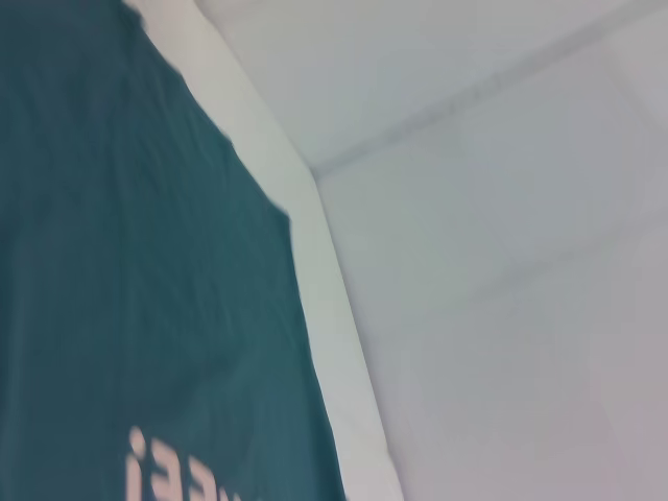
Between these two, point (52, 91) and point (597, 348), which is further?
point (597, 348)

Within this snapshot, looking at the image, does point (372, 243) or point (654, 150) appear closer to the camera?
point (654, 150)

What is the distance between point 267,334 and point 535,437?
0.484m

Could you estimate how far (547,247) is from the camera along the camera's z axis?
1.037m

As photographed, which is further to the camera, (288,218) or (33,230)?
(288,218)

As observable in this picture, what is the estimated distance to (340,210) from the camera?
4.073ft

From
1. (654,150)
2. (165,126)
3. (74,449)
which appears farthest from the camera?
(654,150)

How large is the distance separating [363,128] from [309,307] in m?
0.501

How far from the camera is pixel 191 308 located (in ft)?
1.676

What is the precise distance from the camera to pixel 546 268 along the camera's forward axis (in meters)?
1.025

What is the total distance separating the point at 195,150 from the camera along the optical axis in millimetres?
670

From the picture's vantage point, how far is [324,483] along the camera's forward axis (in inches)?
24.83

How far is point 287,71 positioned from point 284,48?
0.144ft

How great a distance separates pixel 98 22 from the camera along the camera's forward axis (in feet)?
1.839

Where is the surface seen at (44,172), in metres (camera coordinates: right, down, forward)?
(-0.174, -0.051, 0.395)

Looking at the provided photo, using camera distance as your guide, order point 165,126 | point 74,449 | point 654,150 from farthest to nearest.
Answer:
point 654,150
point 165,126
point 74,449

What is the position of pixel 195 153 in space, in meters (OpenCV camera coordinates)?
(-0.137, -0.105, 0.665)

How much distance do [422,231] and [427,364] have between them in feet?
0.816

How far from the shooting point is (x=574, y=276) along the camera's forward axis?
3.283ft

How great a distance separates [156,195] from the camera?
535 mm

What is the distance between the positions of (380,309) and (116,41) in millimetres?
674

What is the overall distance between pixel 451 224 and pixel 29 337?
89.5 cm

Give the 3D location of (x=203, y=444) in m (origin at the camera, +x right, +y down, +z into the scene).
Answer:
(-0.086, 0.131, 0.443)
